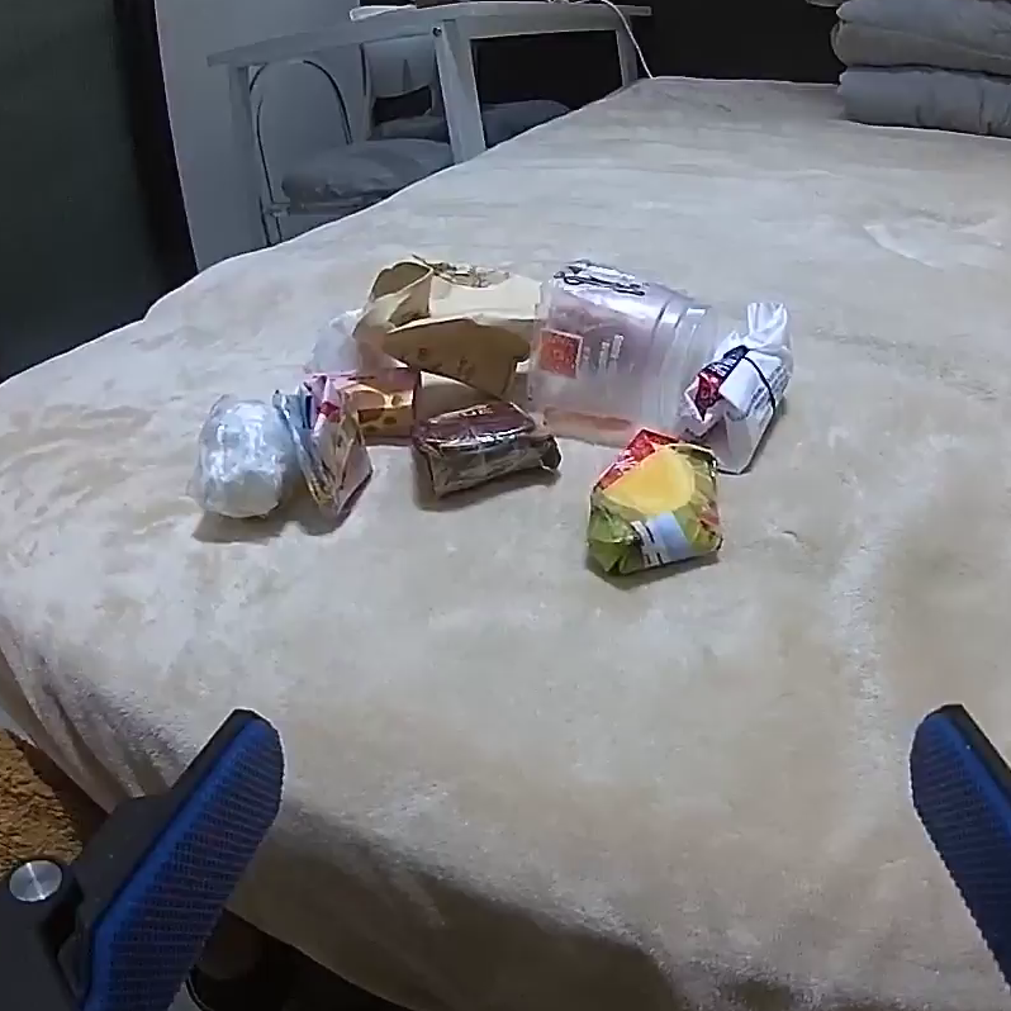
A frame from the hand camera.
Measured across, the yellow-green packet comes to 5 centimeters.
